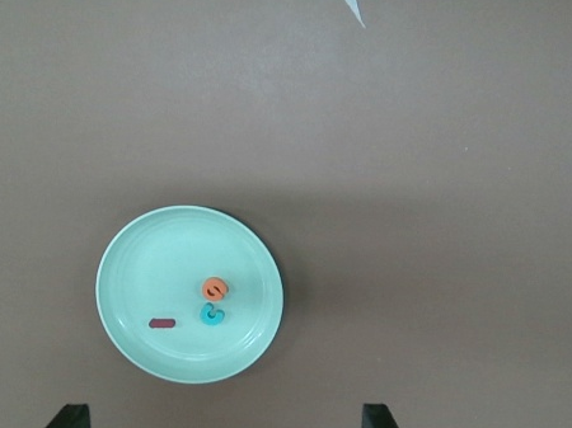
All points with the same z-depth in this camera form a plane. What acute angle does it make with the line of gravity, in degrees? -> About 80 deg
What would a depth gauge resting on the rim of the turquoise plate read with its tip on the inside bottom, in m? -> About 0.020 meters
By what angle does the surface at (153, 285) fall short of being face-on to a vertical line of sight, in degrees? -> About 1 deg
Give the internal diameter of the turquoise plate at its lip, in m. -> About 0.185 meters
